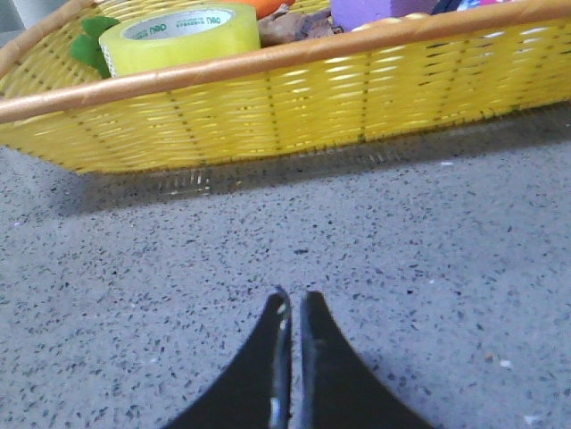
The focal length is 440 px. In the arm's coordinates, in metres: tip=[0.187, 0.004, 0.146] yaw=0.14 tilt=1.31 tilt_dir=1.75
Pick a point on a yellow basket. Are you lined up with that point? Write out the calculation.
Yellow basket: pixel (294, 107)
Where the gripper would land if lowered vertically: (310, 403)
Error right in the picture ≈ 0.006 m (measured in the arm's xy plane; from this camera angle, the point appears left of the landing spot)
Error up in the picture ≈ 0.126 m
Picture right, in the arm's axes = (cos(yaw), sin(yaw)) = (cos(0.14), sin(0.14)) = (0.990, 0.140)
Picture up, in the arm's axes = (-sin(yaw), cos(yaw)) = (-0.140, 0.990)
Move = error right × picture right + error up × picture up = 0.006 × (0.990, 0.140) + 0.126 × (-0.140, 0.990) = (-0.012, 0.126) m
Goal = tip + move = (0.187, 0.004) + (-0.012, 0.126) = (0.175, 0.130) m
Distance to move = √((-0.012)² + 0.126²) = 0.127 m
Lined up (within 0.02 m)? 0.127 ≥ 0.02, so no
